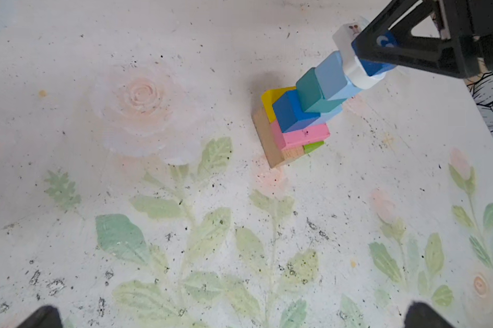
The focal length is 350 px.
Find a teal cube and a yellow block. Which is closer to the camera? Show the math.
Teal cube: pixel (308, 87), depth ≈ 32.1 cm
Yellow block: pixel (270, 96), depth ≈ 36.4 cm
Comparison: 32.1 < 36.4
Closer to the camera: teal cube
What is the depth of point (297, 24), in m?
0.489
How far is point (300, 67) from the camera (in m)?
0.460
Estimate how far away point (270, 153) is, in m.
0.377
